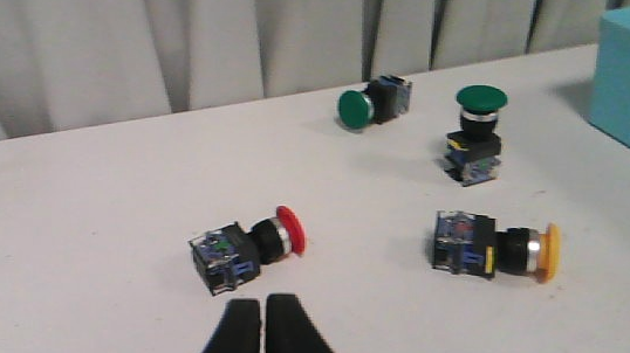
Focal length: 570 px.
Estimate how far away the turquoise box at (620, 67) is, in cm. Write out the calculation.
Actual size ≈ 11.4 cm
Edge pixels: (620, 9), (620, 140)
Size in the image = 140 − 9 = 131 px
Distance = focal length × actual size / size in the image = 570 × 11.4 / 131 = 49.6 cm
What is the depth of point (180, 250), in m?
0.45
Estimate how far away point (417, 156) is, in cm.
52.8
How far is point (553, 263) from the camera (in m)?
0.37
